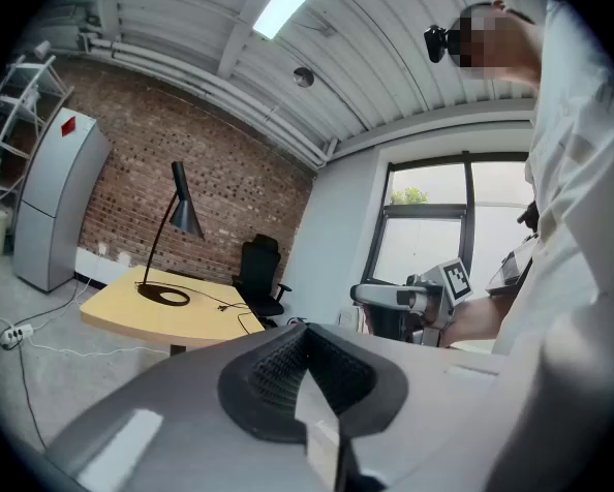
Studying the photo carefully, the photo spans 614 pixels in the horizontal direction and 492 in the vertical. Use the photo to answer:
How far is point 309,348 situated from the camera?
0.097 metres

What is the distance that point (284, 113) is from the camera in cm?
179.0

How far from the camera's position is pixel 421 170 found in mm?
1511

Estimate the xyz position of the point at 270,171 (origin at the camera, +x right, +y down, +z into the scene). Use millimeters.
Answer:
(-509, -1045, 2019)

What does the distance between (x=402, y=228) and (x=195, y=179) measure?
2.349 metres

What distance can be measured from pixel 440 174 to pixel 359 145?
3.487 ft

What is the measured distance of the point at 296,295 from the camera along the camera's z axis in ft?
6.495

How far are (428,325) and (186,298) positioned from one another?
78.4 cm

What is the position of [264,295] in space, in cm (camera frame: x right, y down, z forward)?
(-52.4, 60.2, 182.2)

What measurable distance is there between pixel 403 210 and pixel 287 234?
155.9 cm

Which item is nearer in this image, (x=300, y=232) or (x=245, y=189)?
(x=245, y=189)

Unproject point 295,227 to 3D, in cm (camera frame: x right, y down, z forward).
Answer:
(-18.2, -27.8, 236.9)

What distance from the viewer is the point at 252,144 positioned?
1813mm

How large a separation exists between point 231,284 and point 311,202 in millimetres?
1672

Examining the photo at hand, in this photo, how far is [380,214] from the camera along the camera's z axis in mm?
1685

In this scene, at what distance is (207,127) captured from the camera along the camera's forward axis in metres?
1.432

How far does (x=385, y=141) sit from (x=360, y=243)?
4.303 ft

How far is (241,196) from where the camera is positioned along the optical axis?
183.2 centimetres

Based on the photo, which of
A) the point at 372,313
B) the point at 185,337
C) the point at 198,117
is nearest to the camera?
the point at 372,313

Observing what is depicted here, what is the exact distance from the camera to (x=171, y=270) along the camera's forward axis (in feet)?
4.507

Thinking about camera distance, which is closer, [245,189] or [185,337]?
[185,337]

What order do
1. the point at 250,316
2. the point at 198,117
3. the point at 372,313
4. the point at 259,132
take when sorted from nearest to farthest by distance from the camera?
the point at 372,313 → the point at 250,316 → the point at 198,117 → the point at 259,132
